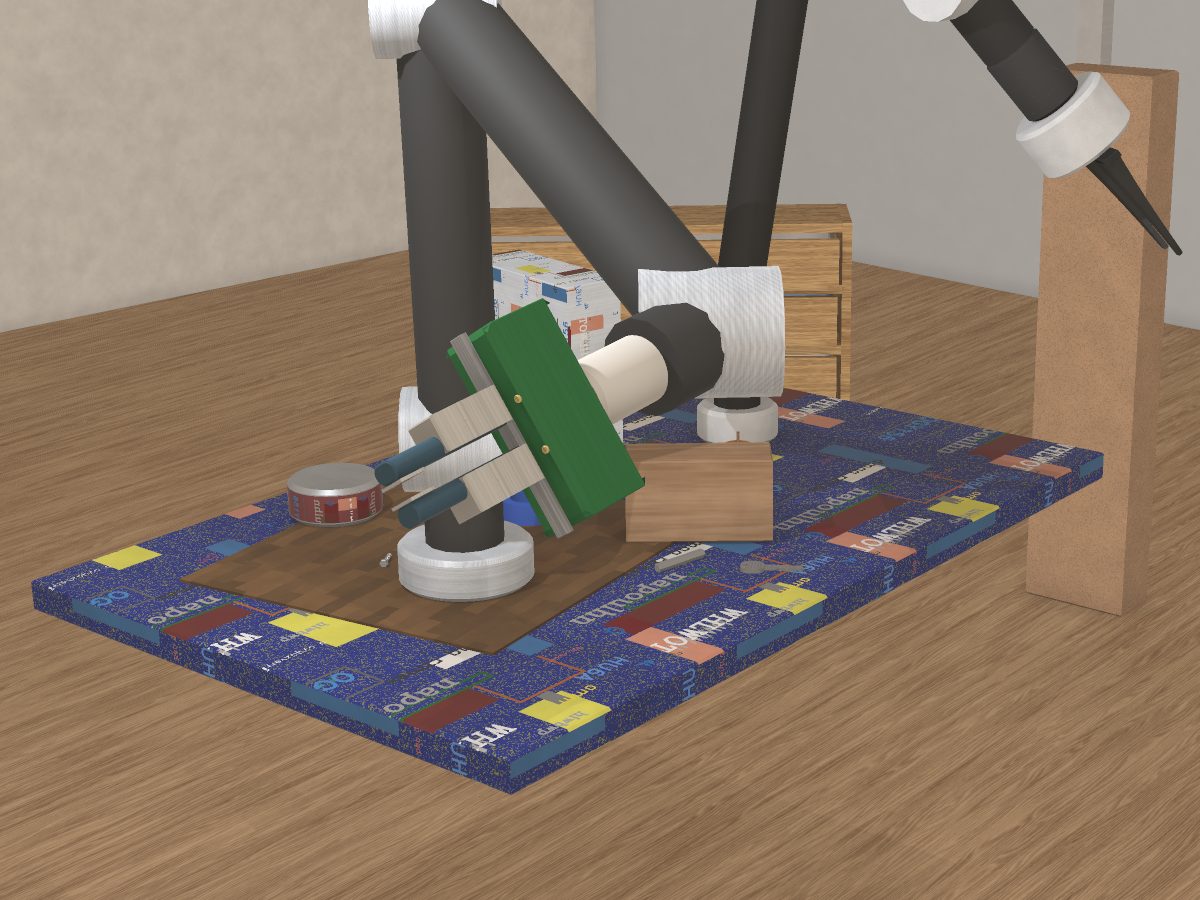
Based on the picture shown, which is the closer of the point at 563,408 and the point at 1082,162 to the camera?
the point at 563,408

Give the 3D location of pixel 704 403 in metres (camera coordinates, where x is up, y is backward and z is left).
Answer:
(0.046, -2.102, -0.104)

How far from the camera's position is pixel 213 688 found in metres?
3.195

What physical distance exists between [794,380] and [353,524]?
6.290 ft

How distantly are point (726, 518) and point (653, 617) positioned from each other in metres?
0.175

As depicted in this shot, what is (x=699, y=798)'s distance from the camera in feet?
9.252

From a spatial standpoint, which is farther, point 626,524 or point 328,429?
point 328,429

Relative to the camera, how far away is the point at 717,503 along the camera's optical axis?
180.7 cm

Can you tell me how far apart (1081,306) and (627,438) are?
1393mm

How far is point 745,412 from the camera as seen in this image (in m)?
2.069

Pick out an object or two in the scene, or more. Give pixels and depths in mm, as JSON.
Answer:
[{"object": "key", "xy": [763, 567], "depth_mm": 1755}, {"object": "can", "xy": [334, 495], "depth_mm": 1863}]

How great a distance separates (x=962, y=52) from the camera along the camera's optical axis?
539.8cm

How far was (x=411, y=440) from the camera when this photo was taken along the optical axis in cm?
167.1

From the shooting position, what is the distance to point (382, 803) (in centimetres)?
282.6

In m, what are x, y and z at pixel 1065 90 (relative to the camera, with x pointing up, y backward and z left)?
(0.284, -1.667, -0.368)

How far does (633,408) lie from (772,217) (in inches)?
29.62

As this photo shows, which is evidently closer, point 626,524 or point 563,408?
point 563,408

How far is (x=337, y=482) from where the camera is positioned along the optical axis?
1.885 metres
